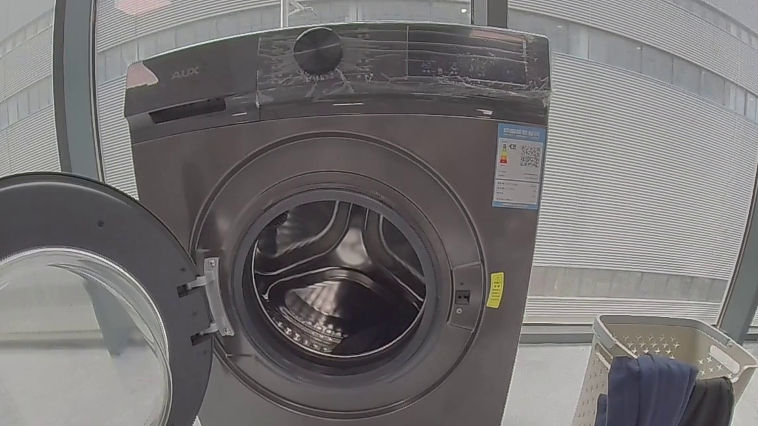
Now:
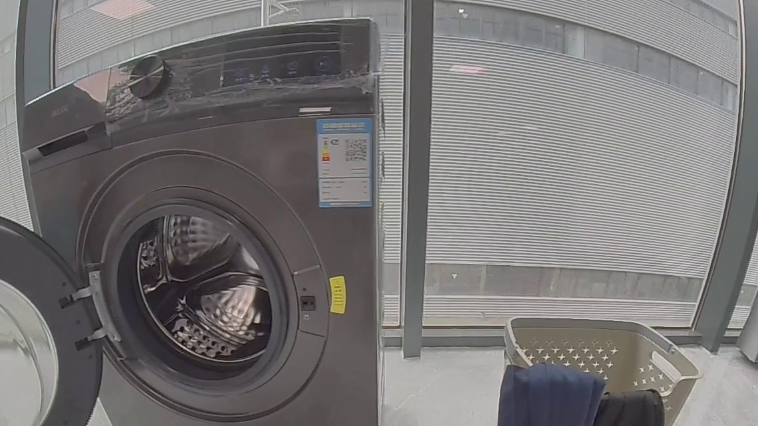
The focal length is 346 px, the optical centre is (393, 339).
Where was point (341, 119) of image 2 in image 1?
[519, 126]
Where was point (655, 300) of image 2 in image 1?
[686, 299]
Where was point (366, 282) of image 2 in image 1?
[523, 279]
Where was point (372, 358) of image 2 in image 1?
[512, 352]
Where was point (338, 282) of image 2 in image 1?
[497, 278]
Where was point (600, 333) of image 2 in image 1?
[667, 329]
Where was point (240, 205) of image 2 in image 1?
[407, 196]
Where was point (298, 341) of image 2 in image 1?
[444, 335]
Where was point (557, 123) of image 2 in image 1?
[608, 132]
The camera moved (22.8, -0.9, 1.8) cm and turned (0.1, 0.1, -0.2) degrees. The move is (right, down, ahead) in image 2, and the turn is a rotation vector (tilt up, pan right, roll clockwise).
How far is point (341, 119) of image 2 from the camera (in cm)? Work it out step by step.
Match in image 1: (519, 126)
Lens distortion: too large to triangulate
Depth by eye ≈ 37.3 cm
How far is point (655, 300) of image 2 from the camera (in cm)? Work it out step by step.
Match in image 1: (686, 299)
Lens distortion: too large to triangulate
Depth by eye ≈ 138.8 cm
